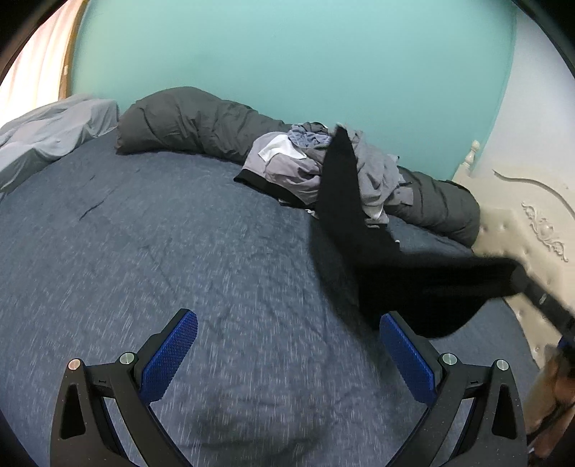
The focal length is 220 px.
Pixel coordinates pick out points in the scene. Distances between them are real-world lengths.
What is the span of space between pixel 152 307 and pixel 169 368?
0.272 m

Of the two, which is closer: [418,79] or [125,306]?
[125,306]

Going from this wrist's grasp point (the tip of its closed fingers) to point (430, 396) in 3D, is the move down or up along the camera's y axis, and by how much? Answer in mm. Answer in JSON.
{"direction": "down", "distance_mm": 18}

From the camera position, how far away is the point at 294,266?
0.475 meters

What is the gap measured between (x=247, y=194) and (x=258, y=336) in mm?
433

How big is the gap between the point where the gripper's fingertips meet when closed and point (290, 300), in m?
0.278

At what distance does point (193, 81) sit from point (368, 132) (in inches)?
37.14

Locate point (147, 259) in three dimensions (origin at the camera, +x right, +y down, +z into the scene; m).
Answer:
(-0.258, 0.024, 0.352)

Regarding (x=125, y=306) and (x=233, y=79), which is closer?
(x=125, y=306)

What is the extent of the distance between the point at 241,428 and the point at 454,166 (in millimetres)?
1572

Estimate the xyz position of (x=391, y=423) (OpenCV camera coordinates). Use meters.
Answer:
(0.179, 0.304, 0.259)

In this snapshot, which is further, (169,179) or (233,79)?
(233,79)

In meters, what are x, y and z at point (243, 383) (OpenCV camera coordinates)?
(-0.061, 0.189, 0.261)

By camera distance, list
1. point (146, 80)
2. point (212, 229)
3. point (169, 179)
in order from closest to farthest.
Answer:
1. point (212, 229)
2. point (169, 179)
3. point (146, 80)

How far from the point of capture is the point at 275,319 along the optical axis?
1.176 feet

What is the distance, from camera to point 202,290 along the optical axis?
1.155 ft

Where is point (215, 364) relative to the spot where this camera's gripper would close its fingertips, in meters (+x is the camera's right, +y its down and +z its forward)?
(-0.100, 0.131, 0.137)

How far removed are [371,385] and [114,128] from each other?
1355 millimetres

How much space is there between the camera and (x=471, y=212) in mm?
818

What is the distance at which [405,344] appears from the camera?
0.258 ft

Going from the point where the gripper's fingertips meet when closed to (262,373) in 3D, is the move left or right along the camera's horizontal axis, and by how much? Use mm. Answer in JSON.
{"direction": "left", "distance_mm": 36}

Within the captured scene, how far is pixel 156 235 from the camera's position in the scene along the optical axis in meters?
0.403

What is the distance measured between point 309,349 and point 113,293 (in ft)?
1.099

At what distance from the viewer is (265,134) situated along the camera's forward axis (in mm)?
734

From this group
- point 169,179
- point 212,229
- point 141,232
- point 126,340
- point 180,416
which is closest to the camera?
point 180,416

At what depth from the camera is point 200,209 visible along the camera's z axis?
0.511 m

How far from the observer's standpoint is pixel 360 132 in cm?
67.0
